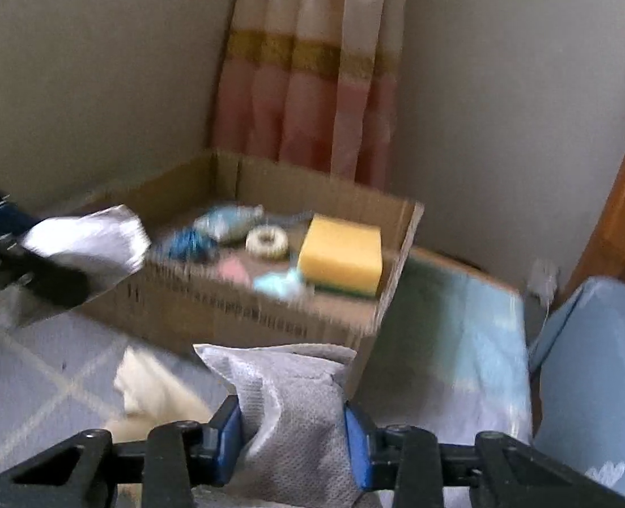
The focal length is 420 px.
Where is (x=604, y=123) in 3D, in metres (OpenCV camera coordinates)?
(0.779, -0.379, 0.893)

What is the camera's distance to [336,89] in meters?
0.754

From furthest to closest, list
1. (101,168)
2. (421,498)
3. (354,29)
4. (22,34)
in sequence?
(354,29) → (101,168) → (22,34) → (421,498)

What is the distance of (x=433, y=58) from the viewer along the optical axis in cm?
100.5

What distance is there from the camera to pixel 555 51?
2.872ft

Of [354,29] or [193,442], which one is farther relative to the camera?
[354,29]

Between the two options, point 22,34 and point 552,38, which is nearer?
point 22,34

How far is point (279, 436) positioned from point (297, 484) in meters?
0.016

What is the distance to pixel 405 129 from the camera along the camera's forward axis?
43.51 inches

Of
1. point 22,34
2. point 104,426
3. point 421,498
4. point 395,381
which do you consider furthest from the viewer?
point 22,34

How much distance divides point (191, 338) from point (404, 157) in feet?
3.212

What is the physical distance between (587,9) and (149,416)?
49.03 inches

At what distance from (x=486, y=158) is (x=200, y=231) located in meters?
0.921

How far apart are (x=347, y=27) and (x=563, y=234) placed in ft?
2.703

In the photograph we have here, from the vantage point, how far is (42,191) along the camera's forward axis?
1.526ft

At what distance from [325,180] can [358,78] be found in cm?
40.0

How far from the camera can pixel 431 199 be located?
116.0cm

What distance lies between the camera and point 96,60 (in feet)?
1.578

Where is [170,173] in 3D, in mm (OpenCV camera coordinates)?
(-147, -88, 420)

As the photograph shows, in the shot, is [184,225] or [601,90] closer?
[184,225]

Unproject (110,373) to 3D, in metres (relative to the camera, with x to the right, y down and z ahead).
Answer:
(-0.144, 0.082, 0.267)

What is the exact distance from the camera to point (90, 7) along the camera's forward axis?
429 mm

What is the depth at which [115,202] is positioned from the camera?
34.8 centimetres
